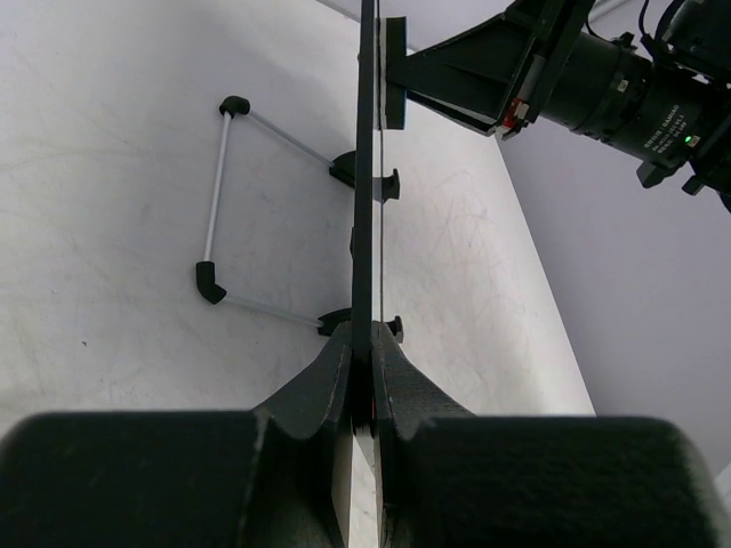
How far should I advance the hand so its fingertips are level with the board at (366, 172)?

3.7 cm

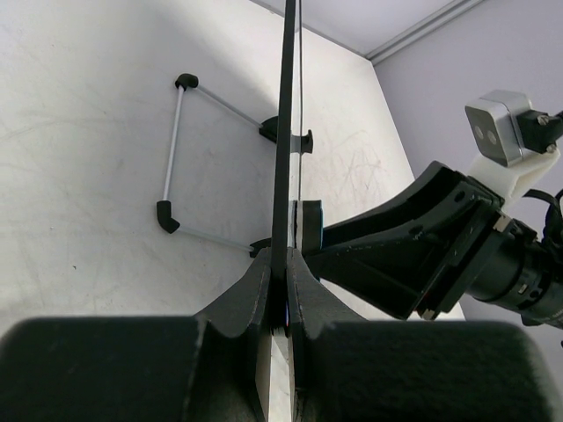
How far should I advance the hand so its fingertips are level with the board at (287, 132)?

3.9 cm

